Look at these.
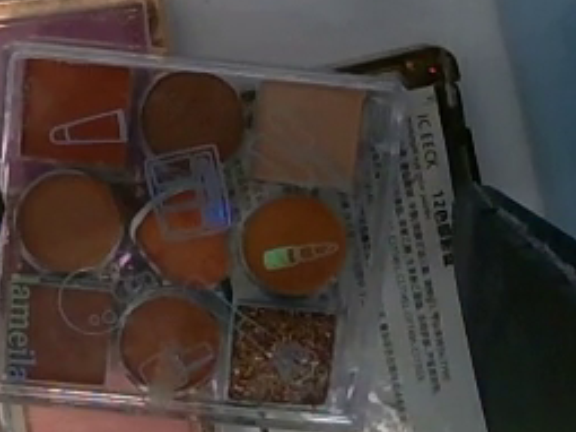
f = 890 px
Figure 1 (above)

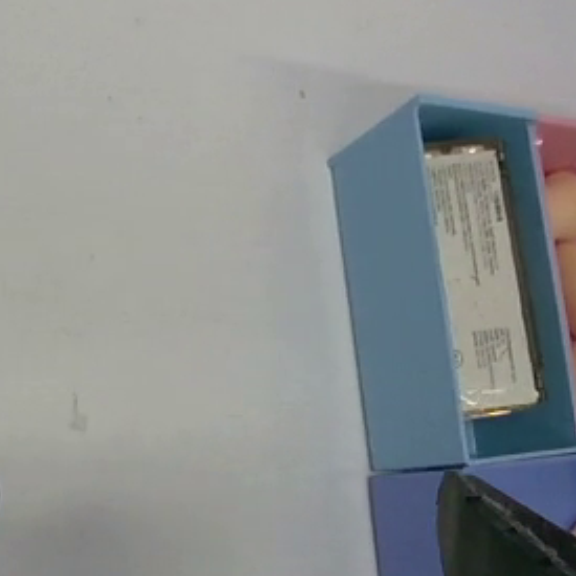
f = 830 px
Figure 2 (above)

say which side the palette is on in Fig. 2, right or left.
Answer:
right
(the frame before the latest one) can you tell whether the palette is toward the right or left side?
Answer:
left
